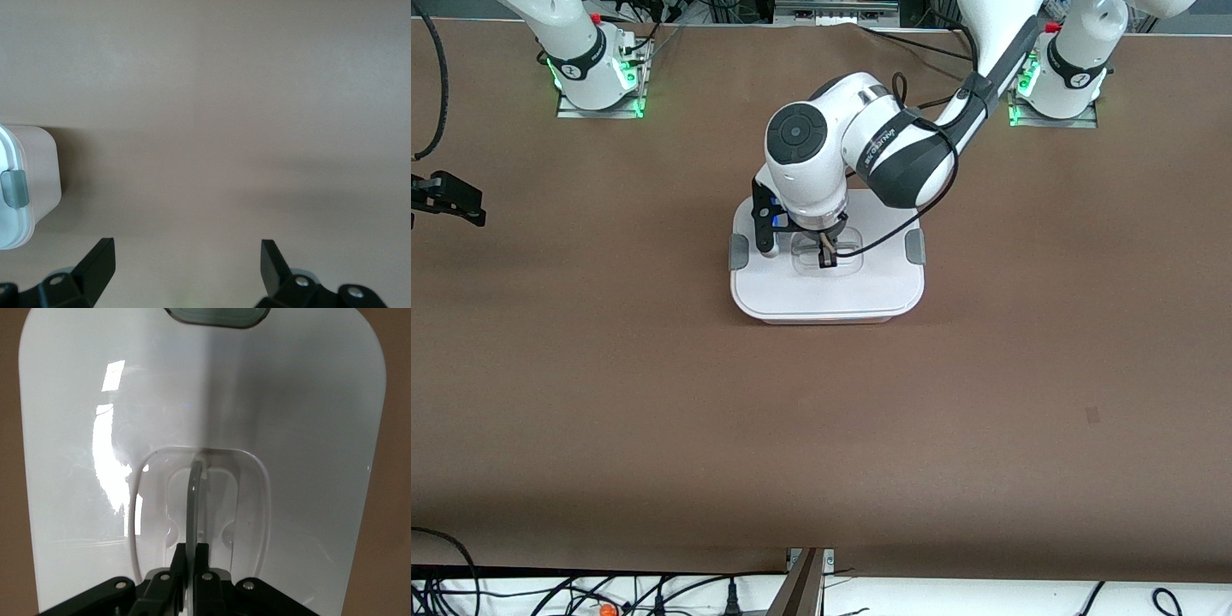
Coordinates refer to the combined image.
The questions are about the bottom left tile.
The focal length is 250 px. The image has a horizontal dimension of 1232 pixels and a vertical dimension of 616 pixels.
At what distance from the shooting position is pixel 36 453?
18.3 centimetres

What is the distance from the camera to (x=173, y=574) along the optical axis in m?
0.120

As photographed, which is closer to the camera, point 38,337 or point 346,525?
point 38,337

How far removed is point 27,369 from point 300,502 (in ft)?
0.742

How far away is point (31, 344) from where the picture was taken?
0.546 feet

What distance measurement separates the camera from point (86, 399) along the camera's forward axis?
0.180 metres

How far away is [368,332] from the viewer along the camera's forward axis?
17.8 centimetres

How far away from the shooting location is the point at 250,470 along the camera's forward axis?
0.199 meters

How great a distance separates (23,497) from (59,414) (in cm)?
8.9

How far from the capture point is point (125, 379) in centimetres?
18.0

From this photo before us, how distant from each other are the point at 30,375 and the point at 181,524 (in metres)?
0.153

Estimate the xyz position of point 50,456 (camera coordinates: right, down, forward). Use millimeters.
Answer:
(-117, -6, 185)

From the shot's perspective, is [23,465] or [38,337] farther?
[23,465]

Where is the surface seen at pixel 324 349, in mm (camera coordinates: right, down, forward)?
(85, -84, 180)

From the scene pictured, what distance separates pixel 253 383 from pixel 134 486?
0.121 meters

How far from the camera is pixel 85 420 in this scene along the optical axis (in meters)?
0.184

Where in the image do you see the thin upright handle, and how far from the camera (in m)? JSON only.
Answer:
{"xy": [195, 494], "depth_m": 0.178}
